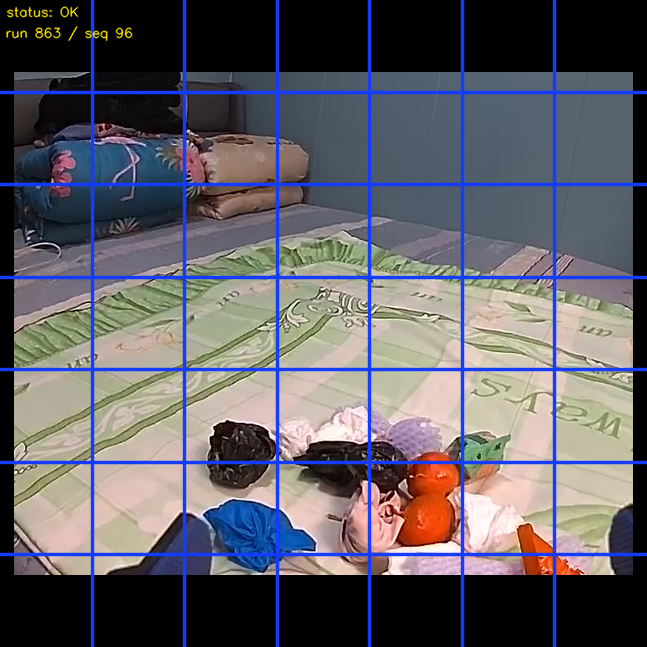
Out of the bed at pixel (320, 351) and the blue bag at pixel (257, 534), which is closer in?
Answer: blue bag
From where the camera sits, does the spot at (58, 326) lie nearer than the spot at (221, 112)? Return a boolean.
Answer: true
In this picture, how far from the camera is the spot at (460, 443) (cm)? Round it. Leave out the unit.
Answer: 49
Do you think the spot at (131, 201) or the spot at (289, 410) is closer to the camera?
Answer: spot at (289, 410)
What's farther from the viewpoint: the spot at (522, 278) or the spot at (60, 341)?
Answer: spot at (522, 278)
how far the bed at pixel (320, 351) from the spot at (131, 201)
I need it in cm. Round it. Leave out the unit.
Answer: 111
